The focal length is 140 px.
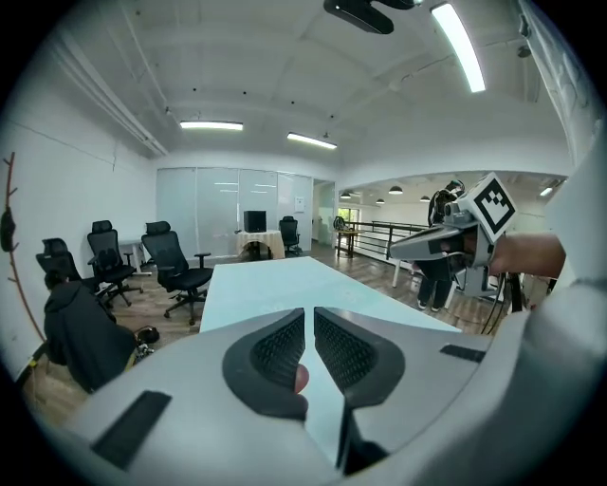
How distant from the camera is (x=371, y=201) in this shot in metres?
5.12

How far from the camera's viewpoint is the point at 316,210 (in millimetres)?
5331

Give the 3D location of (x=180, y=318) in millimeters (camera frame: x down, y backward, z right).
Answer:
(867, -1184, -1393)

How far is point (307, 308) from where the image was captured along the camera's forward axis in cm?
56.1

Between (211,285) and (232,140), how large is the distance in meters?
4.06

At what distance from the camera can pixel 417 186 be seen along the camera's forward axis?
3472mm

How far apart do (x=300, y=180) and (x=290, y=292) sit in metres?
4.15

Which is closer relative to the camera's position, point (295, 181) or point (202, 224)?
point (202, 224)

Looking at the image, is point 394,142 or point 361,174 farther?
point 361,174

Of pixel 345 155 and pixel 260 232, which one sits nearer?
pixel 260 232

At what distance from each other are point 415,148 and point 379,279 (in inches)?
115.17

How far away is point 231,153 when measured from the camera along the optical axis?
10.498ft

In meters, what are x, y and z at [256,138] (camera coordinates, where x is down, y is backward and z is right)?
(-2.876, -3.384, -1.361)

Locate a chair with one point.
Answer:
[61, 262]

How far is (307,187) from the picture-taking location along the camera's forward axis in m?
4.40

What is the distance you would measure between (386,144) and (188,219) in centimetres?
532.0

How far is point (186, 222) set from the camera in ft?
9.69

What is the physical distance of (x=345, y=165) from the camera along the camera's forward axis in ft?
14.40
